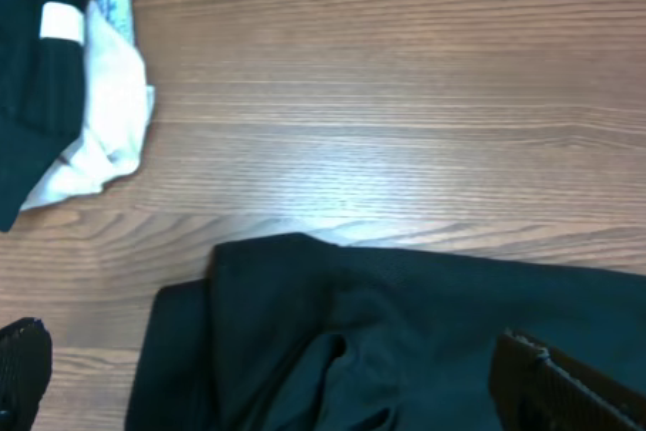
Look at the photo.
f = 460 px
Operator: To get the black cloth at <330, 339> onto the white label, is the required image direction down or up?
Robot: Up
Operator: Left or right: which way does the black cloth at <330, 339> travel to reach the white label in this shot?
Robot: Left
